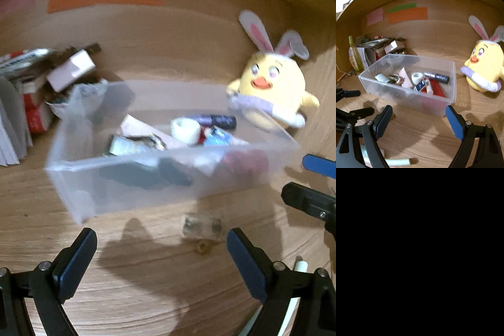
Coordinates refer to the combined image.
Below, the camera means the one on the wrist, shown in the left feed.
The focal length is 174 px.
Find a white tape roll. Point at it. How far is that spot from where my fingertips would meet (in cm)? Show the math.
Where the fingertips would meet: at (161, 227), depth ≈ 13.1 cm
White tape roll: at (185, 128), depth ≈ 22.2 cm
Forward = object depth - fingertip depth = 22.2 - 13.1 = 9.1 cm
Right of the fingertips ≈ 3.1 cm
Down from the fingertips ≈ -10.6 cm
Straight-line distance = sqrt(forward^2 + right^2 + down^2) = sqrt(9.1^2 + 3.1^2 + (-10.6)^2) = 14.3 cm
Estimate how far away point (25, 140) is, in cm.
20.2
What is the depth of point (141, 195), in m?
0.149
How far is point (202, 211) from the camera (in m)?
0.178
